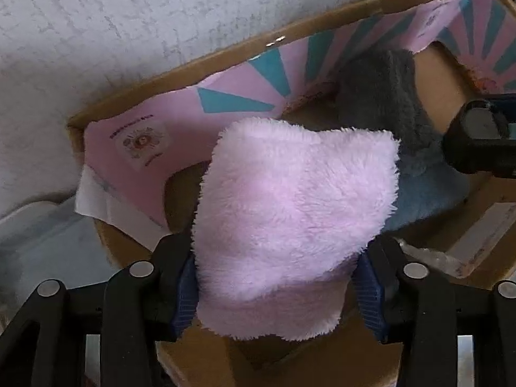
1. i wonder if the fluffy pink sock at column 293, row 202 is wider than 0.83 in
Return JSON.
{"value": true}
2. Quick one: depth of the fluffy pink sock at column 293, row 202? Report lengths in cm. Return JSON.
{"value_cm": 8.1}
